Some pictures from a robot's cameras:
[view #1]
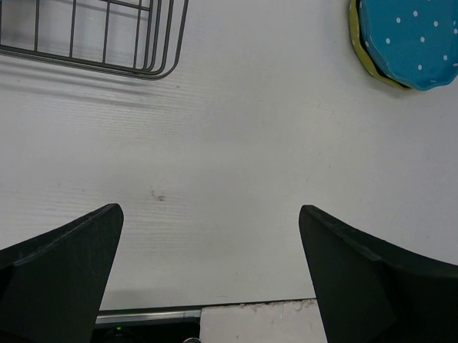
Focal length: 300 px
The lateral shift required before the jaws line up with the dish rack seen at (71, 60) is 6 in to the left.
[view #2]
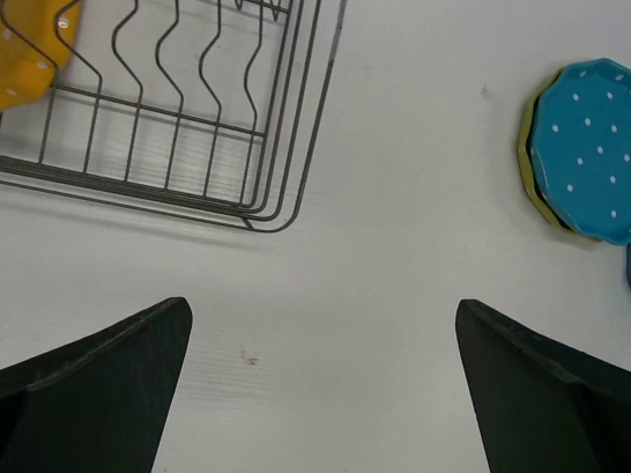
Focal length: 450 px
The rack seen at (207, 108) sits 12 in from the gripper's fingertips.
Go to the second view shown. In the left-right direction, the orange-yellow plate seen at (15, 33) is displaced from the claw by 9 in to the left.
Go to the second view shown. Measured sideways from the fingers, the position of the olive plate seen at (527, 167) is 8 in to the right.
